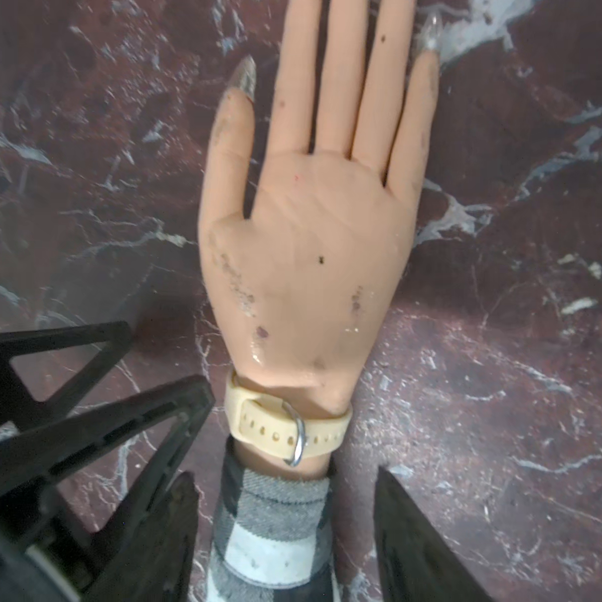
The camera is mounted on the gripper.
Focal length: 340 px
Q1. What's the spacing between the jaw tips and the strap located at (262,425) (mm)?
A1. 43 mm

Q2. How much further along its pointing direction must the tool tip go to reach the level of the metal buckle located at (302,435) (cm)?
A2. 3.5 cm

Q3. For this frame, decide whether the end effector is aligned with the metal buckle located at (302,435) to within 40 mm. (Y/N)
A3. Y

